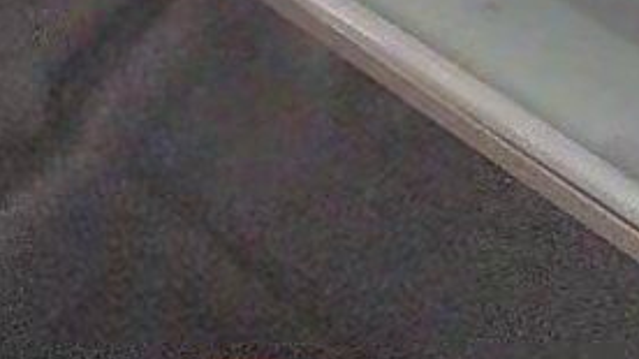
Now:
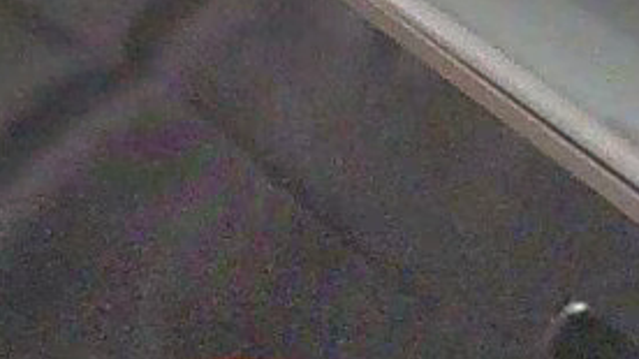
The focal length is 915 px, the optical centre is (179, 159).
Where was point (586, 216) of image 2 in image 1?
[612, 282]
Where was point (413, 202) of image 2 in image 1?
[407, 282]
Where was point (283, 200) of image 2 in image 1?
[252, 292]
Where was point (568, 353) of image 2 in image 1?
out of view
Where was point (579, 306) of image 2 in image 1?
out of view
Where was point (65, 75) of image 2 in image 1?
out of view
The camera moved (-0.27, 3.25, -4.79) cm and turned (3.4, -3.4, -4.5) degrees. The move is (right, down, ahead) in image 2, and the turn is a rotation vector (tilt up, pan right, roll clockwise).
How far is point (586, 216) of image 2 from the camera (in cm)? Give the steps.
In image 1: (612, 282)
Lens distortion: small
With the camera's turn undone = (612, 282) rotated by (-3.4, 3.4, 4.5) degrees = (672, 380)
Parallax in y = 380 - 216 = 164 px
Pixels from centre = 380 - 159 = 221 px
Depth = (focal length * move down - pixels from centre * move ahead) / parallax = (915 * 3.25 - 221 * (-4.79)) / 164 = (2973.75 - (-1058.59)) / 164 = 4032.34 / 164 = 24.6 cm
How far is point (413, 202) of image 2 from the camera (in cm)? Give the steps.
In image 1: (407, 282)
Lens distortion: small
With the camera's turn undone = (407, 282) rotated by (-3.4, 3.4, 4.5) degrees = (455, 361)
Parallax in y = 361 - 202 = 159 px
Pixels from centre = 361 - 159 = 202 px
Depth = (focal length * move down - pixels from centre * move ahead) / parallax = (915 * 3.25 - 202 * (-4.79)) / 159 = (2973.75 - (-967.58)) / 159 = 3941.33 / 159 = 24.8 cm
